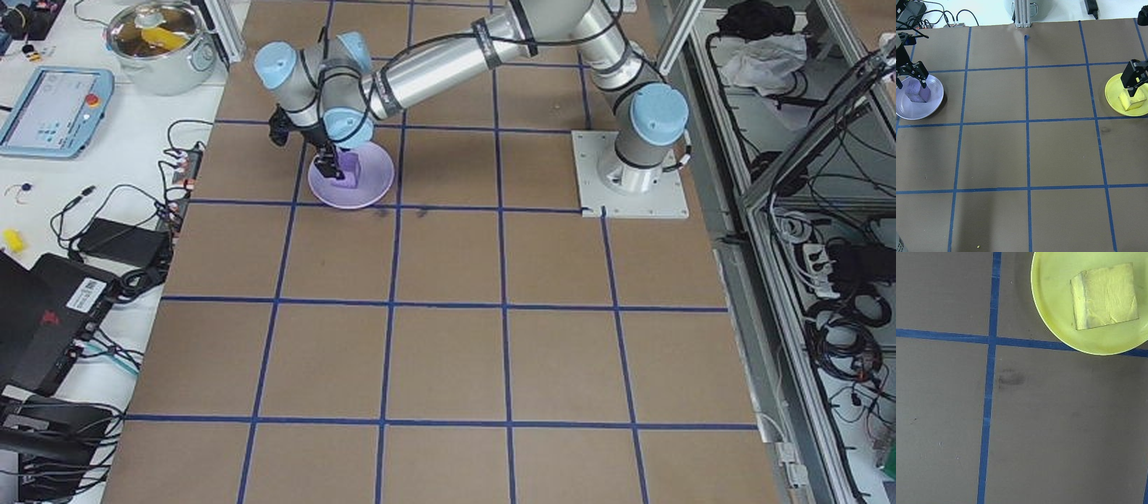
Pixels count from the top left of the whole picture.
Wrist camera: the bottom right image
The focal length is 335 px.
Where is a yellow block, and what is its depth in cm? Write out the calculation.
Location: (1105, 296)
Endpoints: (1073, 300), (1134, 292)
Size in the image = √((1134 - 1073)² + (300 - 292)²) = 62 px
True size ≈ 7.2 cm
Depth = focal length × true size / size in the image = 335 × 7.2 / 62 = 38.9 cm
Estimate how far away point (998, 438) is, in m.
0.449
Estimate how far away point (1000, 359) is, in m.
0.429
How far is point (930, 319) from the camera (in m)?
0.413
